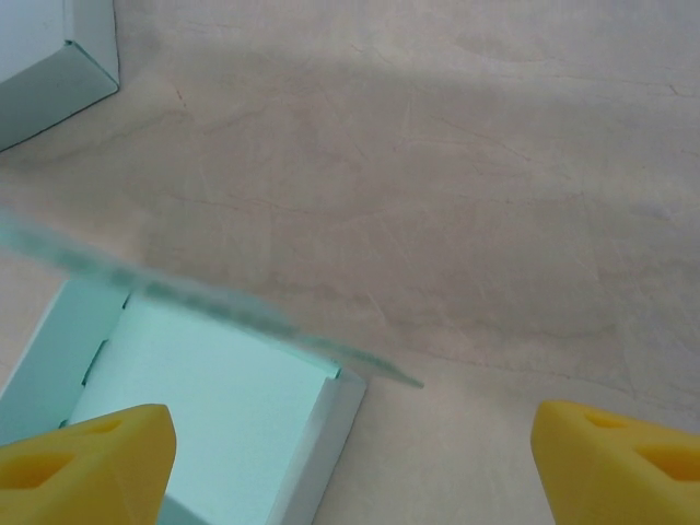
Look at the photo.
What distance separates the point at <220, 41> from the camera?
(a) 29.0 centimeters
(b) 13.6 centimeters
a

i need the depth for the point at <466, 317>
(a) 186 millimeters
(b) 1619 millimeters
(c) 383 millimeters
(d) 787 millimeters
a

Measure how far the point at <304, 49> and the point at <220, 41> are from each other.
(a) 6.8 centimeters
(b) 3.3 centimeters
a

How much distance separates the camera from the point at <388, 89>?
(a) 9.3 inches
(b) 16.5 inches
a

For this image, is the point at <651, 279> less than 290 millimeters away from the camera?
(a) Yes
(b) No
a

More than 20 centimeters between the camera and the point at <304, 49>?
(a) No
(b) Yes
b

